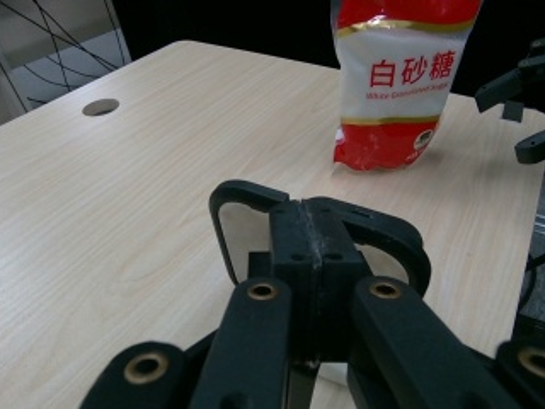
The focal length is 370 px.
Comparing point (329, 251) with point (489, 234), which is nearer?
point (329, 251)

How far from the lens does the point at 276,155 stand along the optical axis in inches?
15.42

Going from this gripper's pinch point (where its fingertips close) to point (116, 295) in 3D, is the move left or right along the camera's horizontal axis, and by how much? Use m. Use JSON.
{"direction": "left", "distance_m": 0.127}

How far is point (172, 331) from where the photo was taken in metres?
0.252

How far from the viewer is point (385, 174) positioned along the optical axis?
0.359 metres

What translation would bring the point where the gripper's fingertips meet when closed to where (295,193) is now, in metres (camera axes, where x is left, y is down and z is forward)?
(-0.012, -0.017, 0.232)

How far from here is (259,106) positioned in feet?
1.553

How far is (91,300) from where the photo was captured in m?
0.272

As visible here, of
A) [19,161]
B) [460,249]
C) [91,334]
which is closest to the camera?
[91,334]

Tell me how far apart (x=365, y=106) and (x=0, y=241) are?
1.097 ft

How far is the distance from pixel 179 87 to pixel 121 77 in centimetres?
11.0

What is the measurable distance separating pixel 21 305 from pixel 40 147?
230 millimetres

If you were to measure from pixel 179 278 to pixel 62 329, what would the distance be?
0.285ft

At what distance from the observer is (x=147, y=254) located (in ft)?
0.988

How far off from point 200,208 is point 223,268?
0.241 feet

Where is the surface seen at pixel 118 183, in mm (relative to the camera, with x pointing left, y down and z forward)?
(156, -22, 371)

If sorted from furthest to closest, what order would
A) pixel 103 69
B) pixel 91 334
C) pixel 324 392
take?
pixel 103 69 → pixel 91 334 → pixel 324 392

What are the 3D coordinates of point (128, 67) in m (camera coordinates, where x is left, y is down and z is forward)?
(0.235, -0.224, 0.597)

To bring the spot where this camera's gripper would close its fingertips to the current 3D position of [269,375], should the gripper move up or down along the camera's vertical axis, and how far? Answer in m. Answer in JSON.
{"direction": "down", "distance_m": 0.018}

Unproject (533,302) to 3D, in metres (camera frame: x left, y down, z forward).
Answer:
(-0.604, 0.226, 0.851)

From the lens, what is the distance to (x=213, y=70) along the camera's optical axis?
1.858 feet

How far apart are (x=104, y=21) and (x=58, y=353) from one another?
1.571m

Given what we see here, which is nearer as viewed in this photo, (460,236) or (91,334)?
(91,334)

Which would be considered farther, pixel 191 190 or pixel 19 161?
pixel 19 161

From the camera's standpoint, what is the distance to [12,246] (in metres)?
0.315

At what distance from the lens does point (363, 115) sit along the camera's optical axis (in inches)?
12.11

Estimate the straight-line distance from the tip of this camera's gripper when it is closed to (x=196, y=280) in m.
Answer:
0.189
